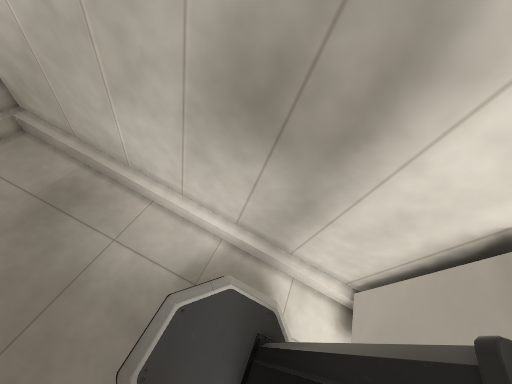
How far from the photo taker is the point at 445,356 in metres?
0.179

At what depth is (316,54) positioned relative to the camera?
398 millimetres

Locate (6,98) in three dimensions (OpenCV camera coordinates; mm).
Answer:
(-1168, -438, 944)

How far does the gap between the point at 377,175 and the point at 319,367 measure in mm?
438

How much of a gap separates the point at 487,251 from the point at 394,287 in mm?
291

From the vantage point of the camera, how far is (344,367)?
0.869ft

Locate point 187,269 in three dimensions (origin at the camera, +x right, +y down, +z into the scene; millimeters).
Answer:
(-300, 340, 883)

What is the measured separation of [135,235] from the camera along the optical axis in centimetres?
90.0

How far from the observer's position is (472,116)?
372 mm

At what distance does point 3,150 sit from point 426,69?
5.226 feet

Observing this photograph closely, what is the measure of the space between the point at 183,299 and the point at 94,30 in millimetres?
803

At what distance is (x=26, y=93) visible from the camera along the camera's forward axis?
0.897 m

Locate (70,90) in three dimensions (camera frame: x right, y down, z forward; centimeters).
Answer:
(-70.5, -38.6, 76.6)

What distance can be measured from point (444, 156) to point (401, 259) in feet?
1.398

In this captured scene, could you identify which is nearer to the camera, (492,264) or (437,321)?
(492,264)

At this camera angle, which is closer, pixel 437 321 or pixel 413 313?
pixel 437 321

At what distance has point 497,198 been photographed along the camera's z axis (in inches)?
17.79

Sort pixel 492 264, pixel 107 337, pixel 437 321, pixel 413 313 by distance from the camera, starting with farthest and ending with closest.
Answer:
pixel 107 337
pixel 413 313
pixel 437 321
pixel 492 264

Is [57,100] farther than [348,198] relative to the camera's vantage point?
Yes

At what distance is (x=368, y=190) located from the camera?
1.855 ft

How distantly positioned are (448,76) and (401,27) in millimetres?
119

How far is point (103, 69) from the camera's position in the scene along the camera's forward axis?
24.92 inches

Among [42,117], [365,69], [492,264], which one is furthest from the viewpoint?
[42,117]
